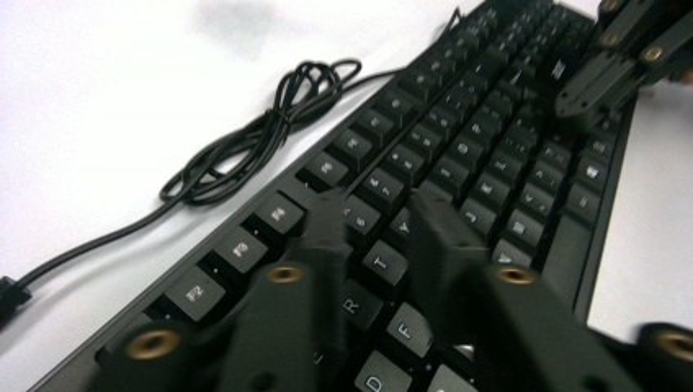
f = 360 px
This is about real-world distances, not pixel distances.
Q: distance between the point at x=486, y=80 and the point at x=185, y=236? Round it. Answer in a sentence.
Measured point to point, the point at x=486, y=80 and the point at x=185, y=236 are 0.18 metres apart.

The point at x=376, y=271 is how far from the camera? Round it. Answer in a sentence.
The z-distance from the camera to the point at x=376, y=271 is 0.12 metres.

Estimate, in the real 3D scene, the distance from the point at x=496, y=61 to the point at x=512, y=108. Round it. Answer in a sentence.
The straight-line distance between the point at x=496, y=61 and the point at x=512, y=108 is 0.04 metres.

